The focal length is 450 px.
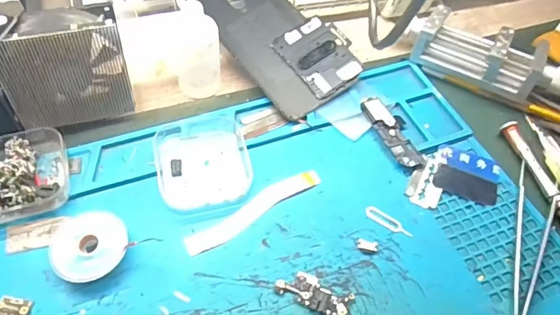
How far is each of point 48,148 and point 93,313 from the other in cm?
12.6

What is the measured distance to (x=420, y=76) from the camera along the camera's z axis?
38.3 centimetres

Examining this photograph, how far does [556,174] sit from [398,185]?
116mm

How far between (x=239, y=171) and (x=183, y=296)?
0.09 m

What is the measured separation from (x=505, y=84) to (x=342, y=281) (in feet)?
0.73

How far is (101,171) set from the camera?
31.1 centimetres

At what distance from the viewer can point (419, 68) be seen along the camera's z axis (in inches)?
15.25

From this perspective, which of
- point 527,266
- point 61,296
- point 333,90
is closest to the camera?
point 61,296

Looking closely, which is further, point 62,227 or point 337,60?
point 337,60

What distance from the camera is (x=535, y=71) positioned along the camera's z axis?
0.35 metres

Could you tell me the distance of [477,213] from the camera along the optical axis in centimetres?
31.3

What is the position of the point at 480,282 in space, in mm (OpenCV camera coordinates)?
(123, 77, 285)

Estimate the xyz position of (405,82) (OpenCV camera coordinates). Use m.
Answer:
(0.105, -0.063, 0.379)

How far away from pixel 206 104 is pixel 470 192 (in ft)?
0.69

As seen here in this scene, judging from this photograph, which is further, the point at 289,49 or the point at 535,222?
the point at 289,49

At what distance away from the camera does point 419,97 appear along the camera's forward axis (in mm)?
371

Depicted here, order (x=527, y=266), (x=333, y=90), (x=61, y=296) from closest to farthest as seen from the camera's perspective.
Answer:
1. (x=61, y=296)
2. (x=527, y=266)
3. (x=333, y=90)

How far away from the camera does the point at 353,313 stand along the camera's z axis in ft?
0.88

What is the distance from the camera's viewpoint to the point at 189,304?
0.871 feet

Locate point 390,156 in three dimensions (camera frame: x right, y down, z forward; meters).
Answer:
(0.081, -0.001, 0.333)

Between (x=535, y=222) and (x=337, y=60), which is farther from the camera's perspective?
(x=337, y=60)

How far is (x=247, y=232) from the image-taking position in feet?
0.96

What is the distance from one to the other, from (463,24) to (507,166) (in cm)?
17.1
